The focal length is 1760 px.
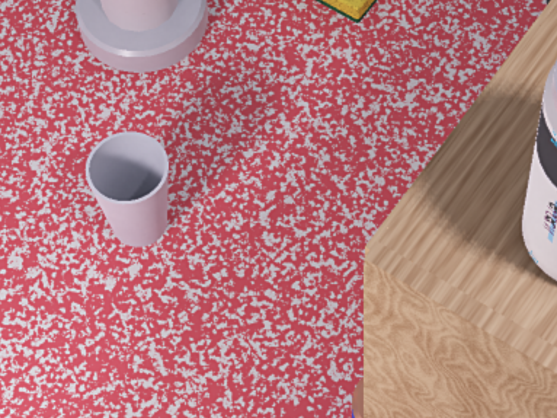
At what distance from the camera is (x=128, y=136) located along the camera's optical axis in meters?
1.544

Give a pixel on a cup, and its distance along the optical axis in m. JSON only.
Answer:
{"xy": [130, 179], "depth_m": 1.596}

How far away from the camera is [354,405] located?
1.392 metres

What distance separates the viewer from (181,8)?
1.684 meters

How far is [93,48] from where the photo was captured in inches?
66.37

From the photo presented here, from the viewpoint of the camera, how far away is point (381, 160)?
1635mm

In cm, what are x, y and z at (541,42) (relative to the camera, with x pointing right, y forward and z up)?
(14.8, 99.7, 9.3)

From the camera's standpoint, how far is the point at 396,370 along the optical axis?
1.035 m

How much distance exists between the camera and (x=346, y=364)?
1.539 metres

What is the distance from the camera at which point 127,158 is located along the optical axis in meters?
1.569
